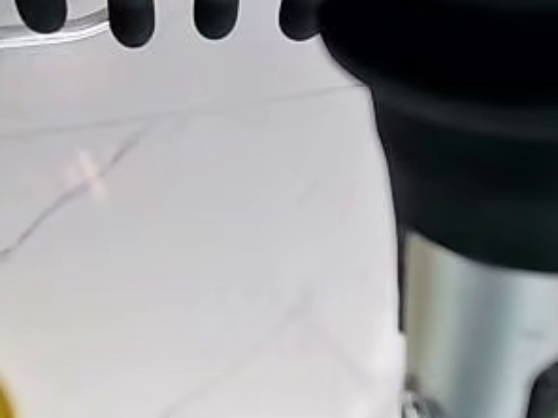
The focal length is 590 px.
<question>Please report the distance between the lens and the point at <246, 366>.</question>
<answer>103.2 centimetres</answer>
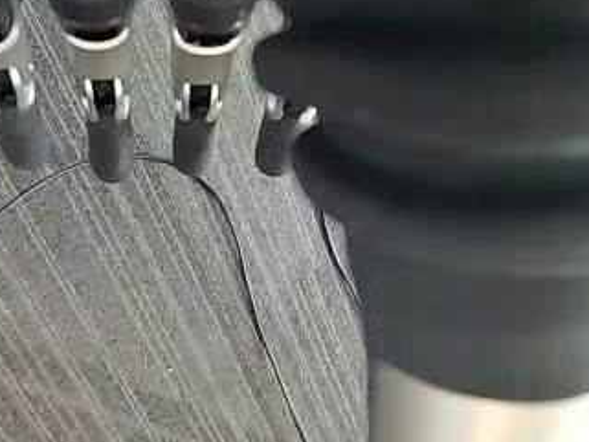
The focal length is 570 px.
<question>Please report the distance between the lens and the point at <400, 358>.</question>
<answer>7.0 centimetres</answer>
